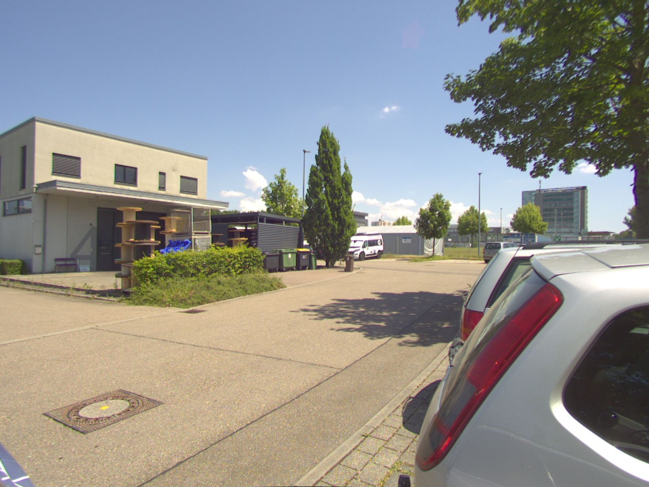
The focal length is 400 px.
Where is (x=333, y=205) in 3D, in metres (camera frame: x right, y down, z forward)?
(0.57, -2.59, 28.10)

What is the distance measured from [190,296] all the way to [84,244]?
1932 cm

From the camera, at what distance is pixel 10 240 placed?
25.6 metres

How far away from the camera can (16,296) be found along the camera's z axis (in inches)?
561

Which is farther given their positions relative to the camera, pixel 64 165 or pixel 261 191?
pixel 261 191

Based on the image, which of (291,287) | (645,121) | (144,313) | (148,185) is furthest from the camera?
(148,185)

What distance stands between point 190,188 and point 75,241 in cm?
961

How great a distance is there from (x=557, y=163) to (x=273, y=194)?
83.4 ft

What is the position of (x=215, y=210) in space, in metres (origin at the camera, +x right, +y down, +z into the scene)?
(-8.48, -2.49, 30.97)

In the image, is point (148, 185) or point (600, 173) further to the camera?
point (148, 185)

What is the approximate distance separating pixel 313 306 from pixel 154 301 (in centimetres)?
440

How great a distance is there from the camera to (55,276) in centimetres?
2346

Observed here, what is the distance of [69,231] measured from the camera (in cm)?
2494

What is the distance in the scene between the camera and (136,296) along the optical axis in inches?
445

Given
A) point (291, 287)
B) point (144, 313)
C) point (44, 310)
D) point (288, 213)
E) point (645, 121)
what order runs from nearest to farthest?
point (645, 121)
point (144, 313)
point (44, 310)
point (291, 287)
point (288, 213)

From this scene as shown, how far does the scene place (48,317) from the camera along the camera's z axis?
29.3 feet

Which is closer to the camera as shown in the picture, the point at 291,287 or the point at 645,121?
the point at 645,121

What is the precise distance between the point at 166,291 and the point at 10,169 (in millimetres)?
22588

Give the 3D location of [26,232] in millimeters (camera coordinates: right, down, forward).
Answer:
(-18069, -629, 23835)

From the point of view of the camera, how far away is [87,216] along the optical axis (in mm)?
25901

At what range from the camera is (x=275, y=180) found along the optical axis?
33914 millimetres

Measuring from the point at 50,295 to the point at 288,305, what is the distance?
9.94m

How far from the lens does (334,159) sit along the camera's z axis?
88.3 ft
